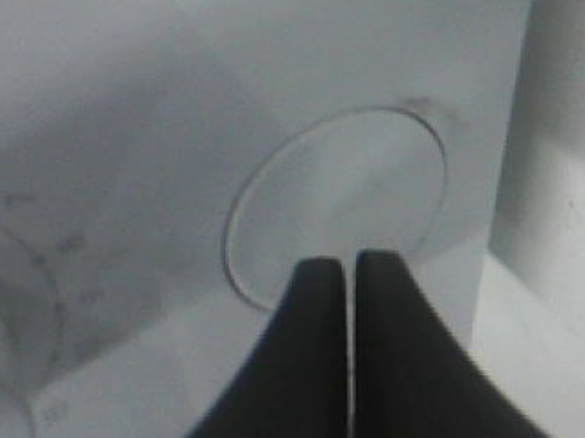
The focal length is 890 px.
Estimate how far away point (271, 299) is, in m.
0.12
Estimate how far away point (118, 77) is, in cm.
9.5
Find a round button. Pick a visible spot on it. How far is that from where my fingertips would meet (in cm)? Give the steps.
Where the fingertips would meet: at (329, 322), depth ≈ 12.0 cm
Round button: at (337, 193), depth ≈ 11.9 cm
Forward = object depth − fingertip depth = 11.9 − 12.0 = -0.1 cm
Right of the fingertips ≈ 0.1 cm
Down from the fingertips ≈ -1.7 cm
Total distance = √(forward² + right² + down²) = √((-0.1)² + 0.1² + (-1.7)²) = 1.7 cm
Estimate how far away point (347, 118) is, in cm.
11.3
